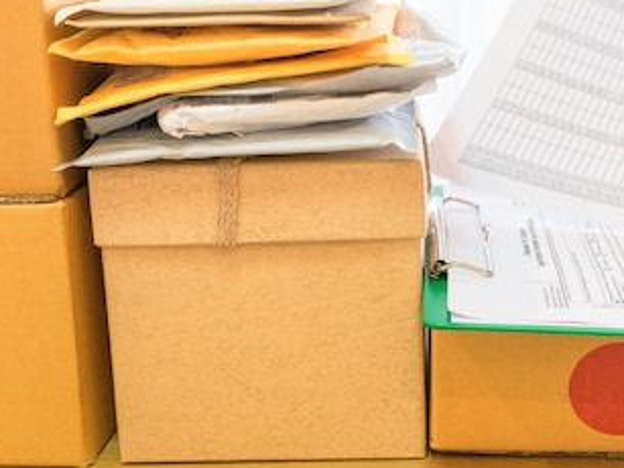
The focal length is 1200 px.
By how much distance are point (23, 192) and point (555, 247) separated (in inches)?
11.8

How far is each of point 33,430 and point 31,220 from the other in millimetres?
117

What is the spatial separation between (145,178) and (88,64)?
11 centimetres

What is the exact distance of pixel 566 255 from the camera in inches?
26.7

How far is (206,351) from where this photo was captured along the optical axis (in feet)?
2.13

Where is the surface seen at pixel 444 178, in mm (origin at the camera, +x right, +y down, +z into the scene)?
(80, -34, 724)

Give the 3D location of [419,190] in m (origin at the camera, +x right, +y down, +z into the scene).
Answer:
(0.06, -0.02, 0.62)

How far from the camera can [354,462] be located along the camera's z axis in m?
0.66

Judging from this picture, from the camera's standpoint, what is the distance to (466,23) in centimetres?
142

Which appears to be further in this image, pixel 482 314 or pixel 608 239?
pixel 608 239

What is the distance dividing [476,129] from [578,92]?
0.23ft

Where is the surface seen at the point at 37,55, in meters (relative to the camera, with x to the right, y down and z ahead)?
(-0.14, -0.09, 0.61)

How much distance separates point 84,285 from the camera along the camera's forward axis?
66 centimetres

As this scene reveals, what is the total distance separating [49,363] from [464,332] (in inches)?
8.7

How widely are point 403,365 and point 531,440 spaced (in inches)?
3.1

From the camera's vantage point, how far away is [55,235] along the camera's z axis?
63 cm

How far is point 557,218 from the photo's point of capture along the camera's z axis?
745mm

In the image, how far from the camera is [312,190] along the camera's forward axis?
620 millimetres

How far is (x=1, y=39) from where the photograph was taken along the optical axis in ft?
2.01
